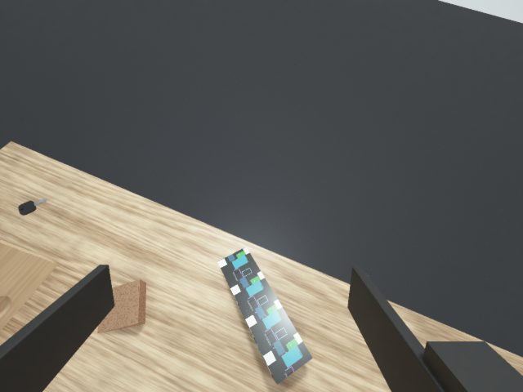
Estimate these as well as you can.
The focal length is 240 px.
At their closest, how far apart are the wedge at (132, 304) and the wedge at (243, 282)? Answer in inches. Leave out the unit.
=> 5.1
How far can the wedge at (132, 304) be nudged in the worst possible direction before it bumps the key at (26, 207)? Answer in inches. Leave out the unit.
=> 8.9
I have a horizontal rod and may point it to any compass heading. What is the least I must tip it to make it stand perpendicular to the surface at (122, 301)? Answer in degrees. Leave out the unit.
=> 66
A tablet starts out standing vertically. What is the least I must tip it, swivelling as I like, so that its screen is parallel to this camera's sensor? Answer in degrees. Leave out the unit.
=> 61
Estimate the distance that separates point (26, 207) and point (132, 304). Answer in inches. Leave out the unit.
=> 12.2
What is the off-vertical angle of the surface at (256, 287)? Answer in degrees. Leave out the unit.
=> 77
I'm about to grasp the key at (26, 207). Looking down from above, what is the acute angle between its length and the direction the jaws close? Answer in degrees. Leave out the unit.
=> 36
